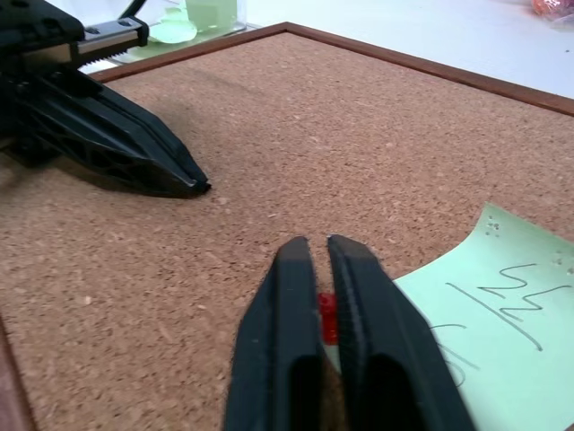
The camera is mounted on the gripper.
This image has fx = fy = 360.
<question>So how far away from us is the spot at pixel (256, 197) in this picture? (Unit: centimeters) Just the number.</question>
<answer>14.1</answer>
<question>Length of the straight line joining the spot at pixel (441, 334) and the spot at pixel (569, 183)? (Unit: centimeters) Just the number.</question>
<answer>10.1</answer>
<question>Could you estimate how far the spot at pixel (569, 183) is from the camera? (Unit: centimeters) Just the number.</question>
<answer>14.4</answer>
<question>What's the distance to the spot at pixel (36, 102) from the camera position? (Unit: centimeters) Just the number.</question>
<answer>13.1</answer>
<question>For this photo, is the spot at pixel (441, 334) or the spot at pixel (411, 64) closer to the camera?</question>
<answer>spot at pixel (441, 334)</answer>
